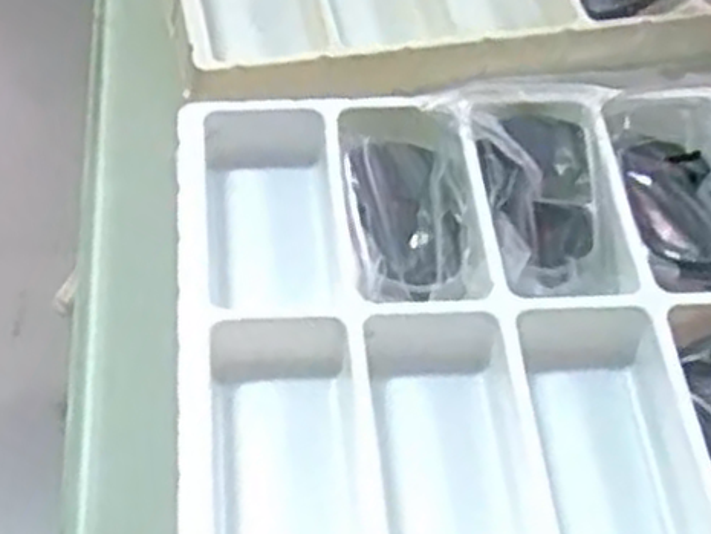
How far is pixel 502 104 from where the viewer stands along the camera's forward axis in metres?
0.39

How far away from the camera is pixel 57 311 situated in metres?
1.44

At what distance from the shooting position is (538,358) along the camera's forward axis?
0.35 metres

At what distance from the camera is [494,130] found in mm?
383

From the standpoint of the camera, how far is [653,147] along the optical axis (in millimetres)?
391

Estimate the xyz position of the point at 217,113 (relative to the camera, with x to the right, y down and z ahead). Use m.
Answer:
(-0.049, -0.054, 0.389)

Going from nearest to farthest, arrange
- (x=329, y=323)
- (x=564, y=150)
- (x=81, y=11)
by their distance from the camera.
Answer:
1. (x=329, y=323)
2. (x=564, y=150)
3. (x=81, y=11)

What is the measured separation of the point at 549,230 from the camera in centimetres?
36.7

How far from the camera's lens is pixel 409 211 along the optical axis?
0.37 meters

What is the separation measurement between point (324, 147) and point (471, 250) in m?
0.07

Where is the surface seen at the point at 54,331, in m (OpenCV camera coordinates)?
(-0.402, 0.086, 1.450)

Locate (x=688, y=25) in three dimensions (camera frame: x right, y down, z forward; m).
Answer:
(0.123, -0.090, 0.418)

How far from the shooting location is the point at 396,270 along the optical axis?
1.162 ft

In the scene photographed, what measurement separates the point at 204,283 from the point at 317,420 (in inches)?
2.34

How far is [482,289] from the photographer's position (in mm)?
347

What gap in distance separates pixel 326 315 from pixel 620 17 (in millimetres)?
172

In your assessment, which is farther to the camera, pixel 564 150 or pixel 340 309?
pixel 564 150

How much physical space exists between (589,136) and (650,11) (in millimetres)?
62

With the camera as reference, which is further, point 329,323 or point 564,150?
point 564,150

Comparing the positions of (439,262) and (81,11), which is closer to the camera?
(439,262)

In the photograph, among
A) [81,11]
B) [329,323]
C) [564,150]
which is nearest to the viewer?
[329,323]

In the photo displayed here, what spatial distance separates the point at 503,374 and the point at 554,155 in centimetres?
8.3

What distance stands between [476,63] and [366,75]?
4.1 cm
